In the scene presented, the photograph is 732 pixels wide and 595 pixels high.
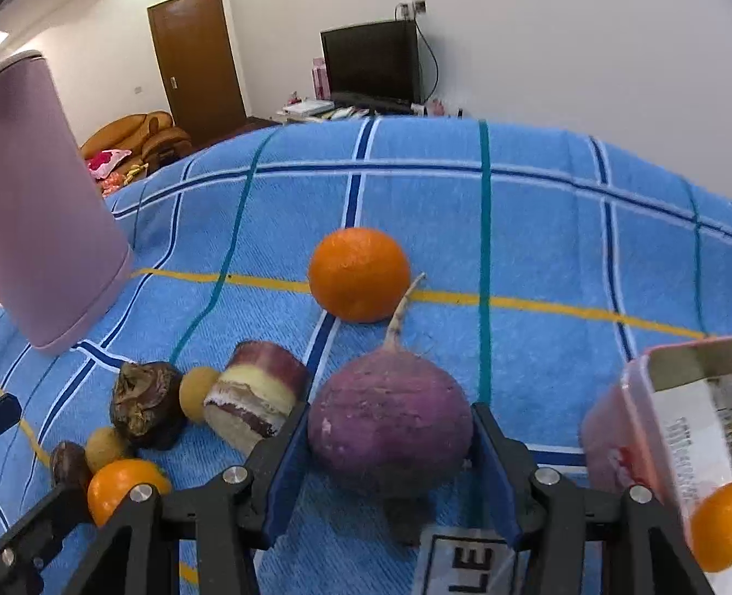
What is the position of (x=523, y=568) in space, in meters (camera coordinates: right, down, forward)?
(0.053, 0.092, 0.077)

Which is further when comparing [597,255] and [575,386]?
[597,255]

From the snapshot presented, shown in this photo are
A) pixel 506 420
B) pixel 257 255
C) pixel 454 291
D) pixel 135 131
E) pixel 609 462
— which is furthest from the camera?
pixel 135 131

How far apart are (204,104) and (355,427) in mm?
4501

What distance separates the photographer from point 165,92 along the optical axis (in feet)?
9.552

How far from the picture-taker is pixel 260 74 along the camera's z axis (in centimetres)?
289.7

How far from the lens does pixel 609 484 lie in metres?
0.082

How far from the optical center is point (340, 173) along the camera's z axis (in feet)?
0.666

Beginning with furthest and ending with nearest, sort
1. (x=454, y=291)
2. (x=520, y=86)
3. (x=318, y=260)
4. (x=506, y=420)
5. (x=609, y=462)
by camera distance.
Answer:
1. (x=520, y=86)
2. (x=454, y=291)
3. (x=318, y=260)
4. (x=506, y=420)
5. (x=609, y=462)

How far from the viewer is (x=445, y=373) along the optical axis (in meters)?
0.097

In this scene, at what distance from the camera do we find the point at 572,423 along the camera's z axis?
0.114 metres

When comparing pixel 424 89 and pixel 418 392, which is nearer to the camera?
pixel 418 392

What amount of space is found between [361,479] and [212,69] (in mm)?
4549

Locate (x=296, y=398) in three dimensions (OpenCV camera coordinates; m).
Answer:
(-0.026, 0.036, 0.117)

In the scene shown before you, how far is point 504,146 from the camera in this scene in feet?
0.603

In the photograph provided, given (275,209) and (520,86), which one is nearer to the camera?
(275,209)

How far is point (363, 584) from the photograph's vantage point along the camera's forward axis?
82 mm

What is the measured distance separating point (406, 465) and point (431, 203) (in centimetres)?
14.8

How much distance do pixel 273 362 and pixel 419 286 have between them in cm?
8.9

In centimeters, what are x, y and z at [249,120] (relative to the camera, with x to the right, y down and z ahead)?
(-153.3, -230.7, 372.5)

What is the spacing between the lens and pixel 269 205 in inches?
8.25

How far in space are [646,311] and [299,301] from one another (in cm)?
20.2

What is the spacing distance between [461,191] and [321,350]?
4.67 inches
